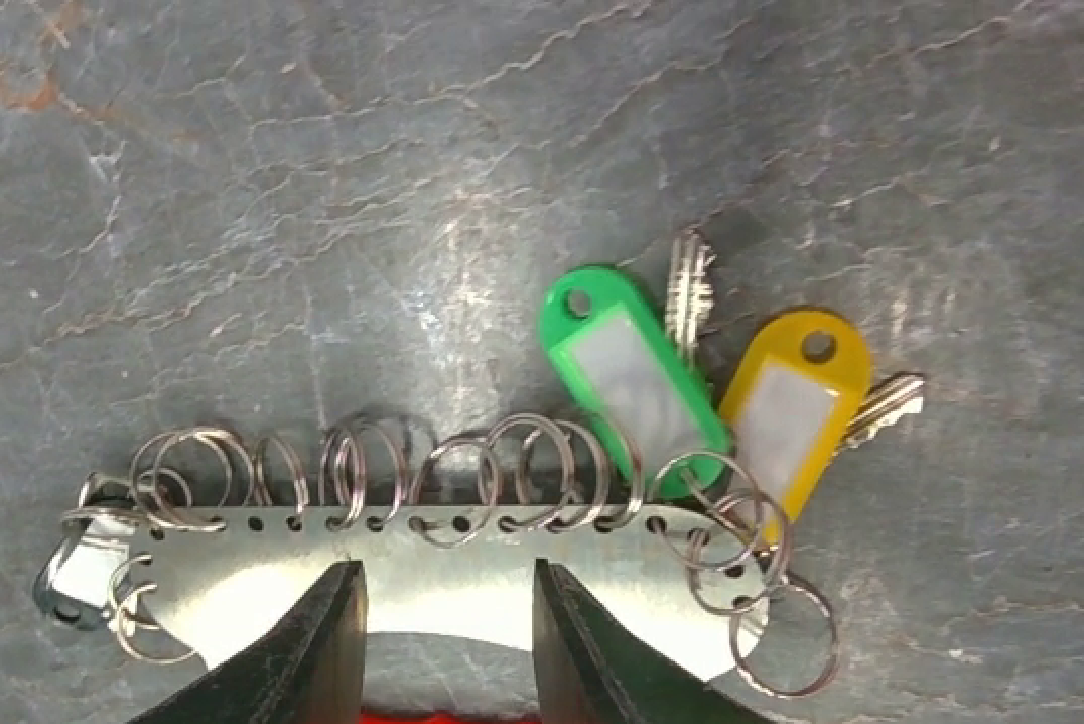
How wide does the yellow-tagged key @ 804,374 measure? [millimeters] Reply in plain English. The yellow-tagged key @ 804,374 is roughly 22 mm across.
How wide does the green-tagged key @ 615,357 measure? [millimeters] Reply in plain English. The green-tagged key @ 615,357 is roughly 21 mm across.
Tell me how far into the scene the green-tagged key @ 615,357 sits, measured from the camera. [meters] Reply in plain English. The green-tagged key @ 615,357 has a depth from the camera of 0.166 m.
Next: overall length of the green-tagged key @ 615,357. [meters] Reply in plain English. The longest measurement of the green-tagged key @ 615,357 is around 0.041 m.
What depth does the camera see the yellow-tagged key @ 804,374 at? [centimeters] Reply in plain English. The camera sees the yellow-tagged key @ 804,374 at a depth of 15.7 cm.
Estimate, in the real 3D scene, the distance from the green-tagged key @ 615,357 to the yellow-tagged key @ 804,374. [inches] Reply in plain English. The distance separating the green-tagged key @ 615,357 and the yellow-tagged key @ 804,374 is roughly 1.3 in.
